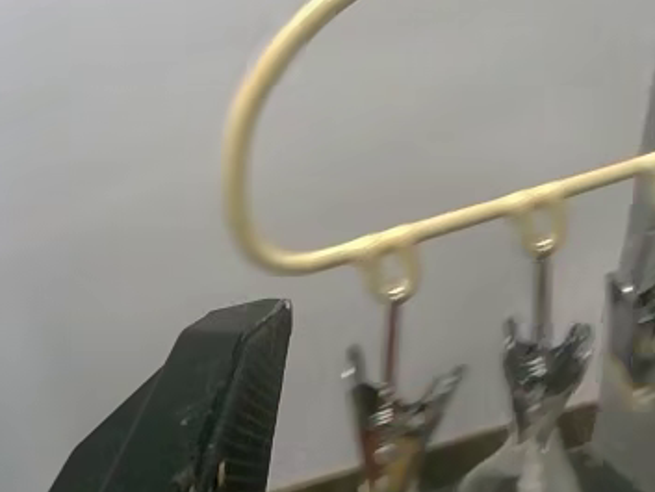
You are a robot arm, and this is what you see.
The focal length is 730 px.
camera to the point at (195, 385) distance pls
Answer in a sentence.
The point at (195, 385) sits about 76 mm away.
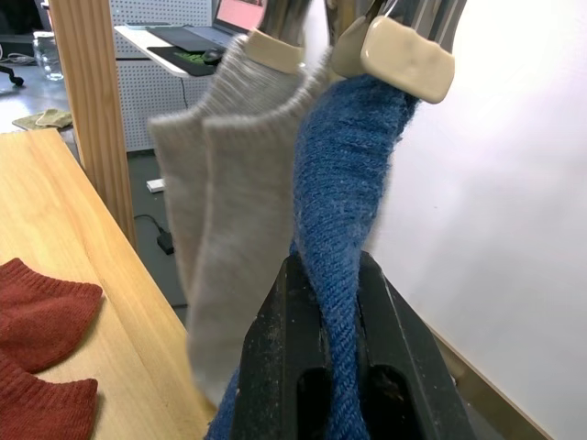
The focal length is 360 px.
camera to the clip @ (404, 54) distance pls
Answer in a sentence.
The clip @ (404, 54) sits about 81 mm away.
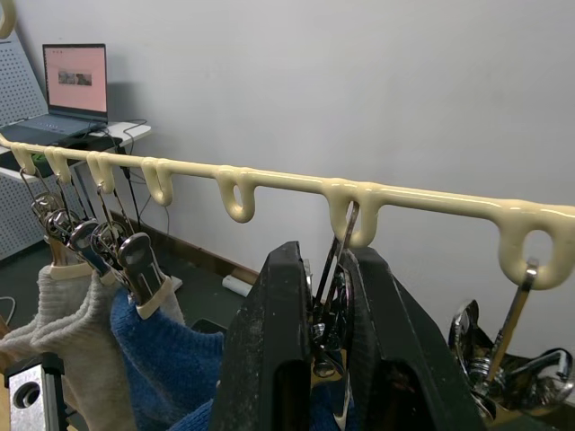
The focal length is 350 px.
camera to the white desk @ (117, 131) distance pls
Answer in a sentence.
The white desk @ (117, 131) sits about 1026 mm away.
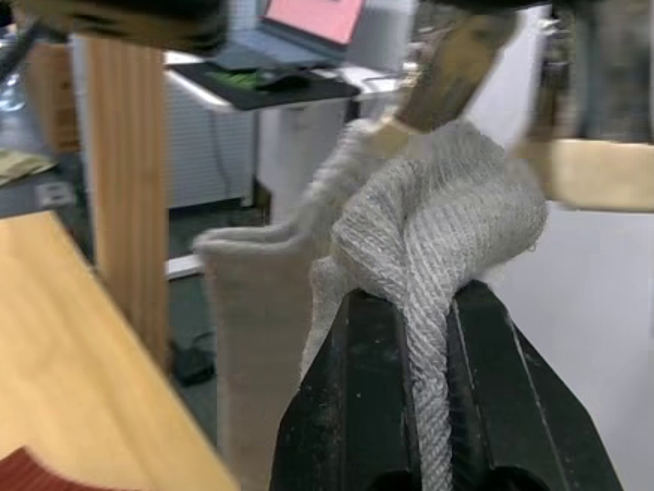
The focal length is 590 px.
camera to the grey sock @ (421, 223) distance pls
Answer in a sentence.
The grey sock @ (421, 223) sits about 85 mm away.
